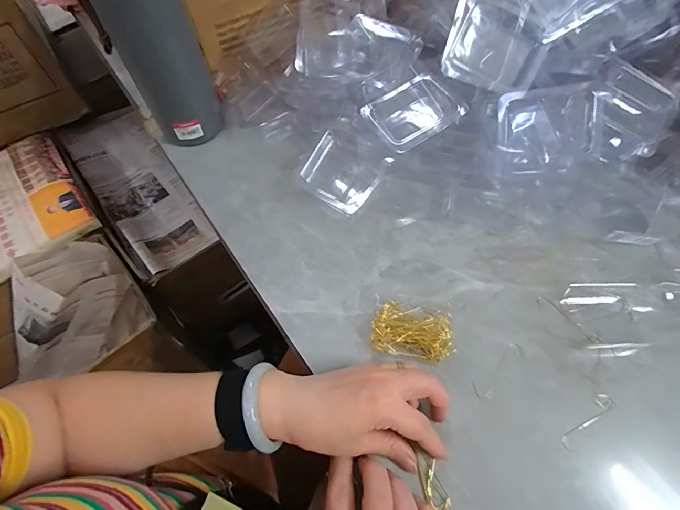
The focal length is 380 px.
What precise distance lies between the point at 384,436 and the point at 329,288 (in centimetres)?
15.1

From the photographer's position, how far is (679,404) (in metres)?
0.335

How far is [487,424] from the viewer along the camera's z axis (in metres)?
0.330

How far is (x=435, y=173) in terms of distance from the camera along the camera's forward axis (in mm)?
463

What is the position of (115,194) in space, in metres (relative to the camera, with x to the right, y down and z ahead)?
(-0.556, -0.149, 0.950)

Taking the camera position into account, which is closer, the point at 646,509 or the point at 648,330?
the point at 646,509

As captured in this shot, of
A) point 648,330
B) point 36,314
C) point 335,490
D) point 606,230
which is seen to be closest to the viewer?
point 335,490

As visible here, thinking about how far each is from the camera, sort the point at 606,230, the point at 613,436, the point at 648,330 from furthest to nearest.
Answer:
1. the point at 606,230
2. the point at 648,330
3. the point at 613,436

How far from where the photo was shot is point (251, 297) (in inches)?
41.82

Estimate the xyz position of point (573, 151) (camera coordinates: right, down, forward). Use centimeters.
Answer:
(25.7, -11.4, 42.2)

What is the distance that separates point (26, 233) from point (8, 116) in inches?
12.82

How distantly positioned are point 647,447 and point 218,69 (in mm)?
638

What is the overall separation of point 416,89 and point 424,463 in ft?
1.217

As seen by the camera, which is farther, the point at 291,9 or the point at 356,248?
the point at 291,9

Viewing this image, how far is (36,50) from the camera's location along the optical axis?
2.765ft

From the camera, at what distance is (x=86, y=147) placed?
3.353 feet

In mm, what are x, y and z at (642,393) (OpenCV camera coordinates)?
(267, 122, 338)

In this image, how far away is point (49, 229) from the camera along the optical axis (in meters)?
0.807

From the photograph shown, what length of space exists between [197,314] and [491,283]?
81.6cm

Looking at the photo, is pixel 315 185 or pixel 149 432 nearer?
pixel 149 432

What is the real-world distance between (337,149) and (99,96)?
971mm

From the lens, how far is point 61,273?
798 mm

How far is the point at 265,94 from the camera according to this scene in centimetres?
47.2
